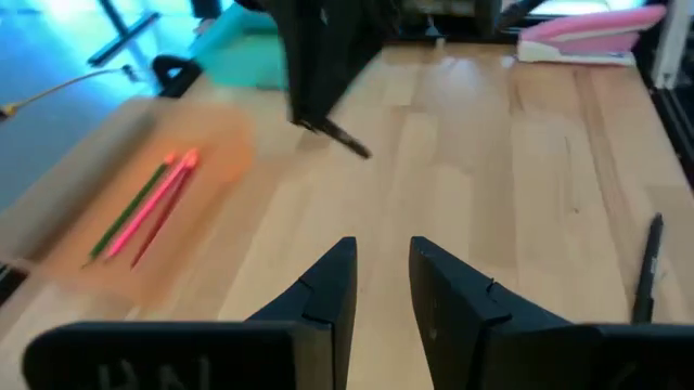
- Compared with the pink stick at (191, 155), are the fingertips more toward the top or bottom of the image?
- Bottom
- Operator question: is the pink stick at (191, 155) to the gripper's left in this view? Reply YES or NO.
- YES
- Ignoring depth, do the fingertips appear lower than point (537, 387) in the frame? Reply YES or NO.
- NO
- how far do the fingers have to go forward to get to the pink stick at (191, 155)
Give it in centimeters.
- Approximately 37.9cm
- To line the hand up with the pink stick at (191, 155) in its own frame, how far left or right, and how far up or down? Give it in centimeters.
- Left by 23.2cm and down by 5.4cm
